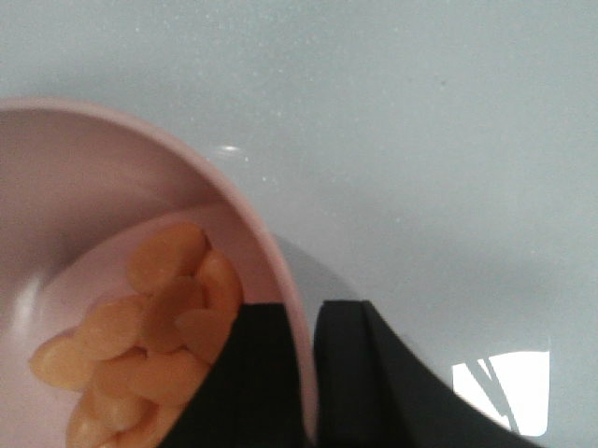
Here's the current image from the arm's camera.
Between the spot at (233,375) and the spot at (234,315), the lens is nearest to the spot at (233,375).
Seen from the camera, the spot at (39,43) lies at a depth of 16.0 cm.
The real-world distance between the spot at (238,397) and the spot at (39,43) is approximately 14.3 cm.
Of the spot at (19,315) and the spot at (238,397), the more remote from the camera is the spot at (19,315).
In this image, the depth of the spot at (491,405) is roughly 14.2 cm.
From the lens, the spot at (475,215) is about 14.1 cm away.
